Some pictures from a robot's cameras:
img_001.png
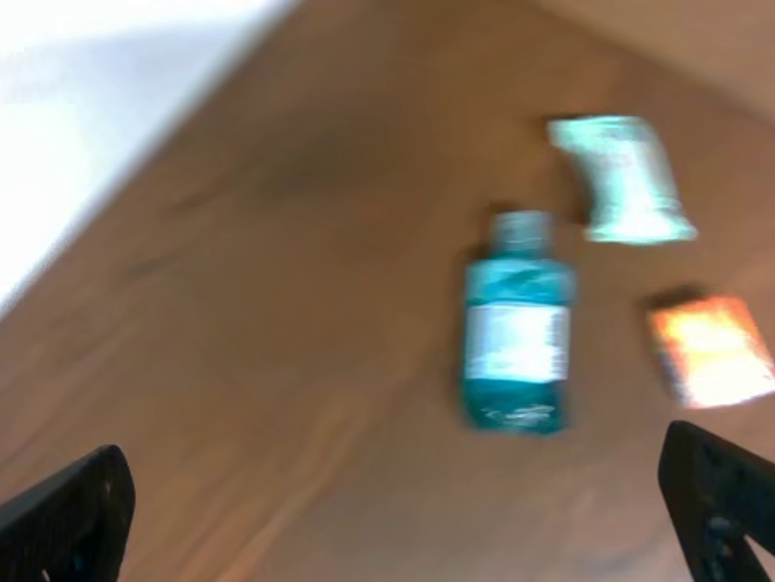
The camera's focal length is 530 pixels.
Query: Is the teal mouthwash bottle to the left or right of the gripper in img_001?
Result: Right
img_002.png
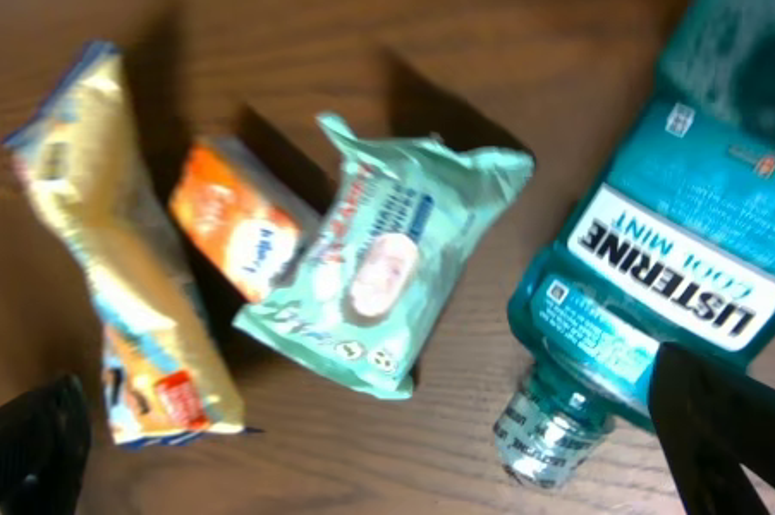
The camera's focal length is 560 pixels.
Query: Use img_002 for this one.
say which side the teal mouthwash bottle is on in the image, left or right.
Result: Right
